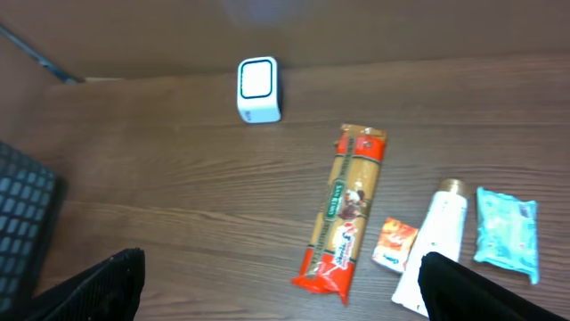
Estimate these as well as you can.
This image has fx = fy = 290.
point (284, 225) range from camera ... 54.7 cm
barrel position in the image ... barrel not visible
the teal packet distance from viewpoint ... 43.0 cm
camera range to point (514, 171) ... 49.0 cm
